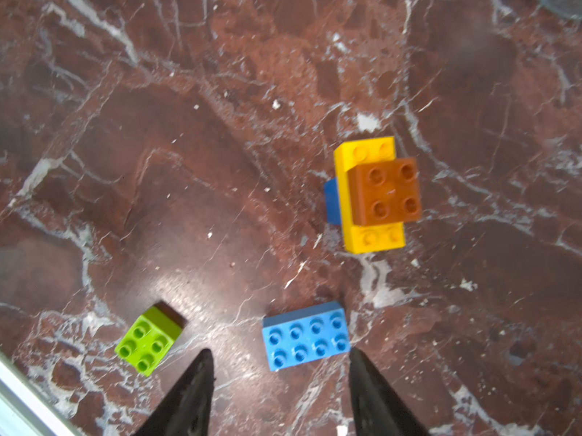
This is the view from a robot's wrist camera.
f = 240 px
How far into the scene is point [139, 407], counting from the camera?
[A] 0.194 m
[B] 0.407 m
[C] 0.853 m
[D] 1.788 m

A

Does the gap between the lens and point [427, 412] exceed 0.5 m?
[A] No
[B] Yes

A

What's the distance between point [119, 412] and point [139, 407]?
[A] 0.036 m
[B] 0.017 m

B

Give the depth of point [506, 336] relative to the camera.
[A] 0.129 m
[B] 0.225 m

B

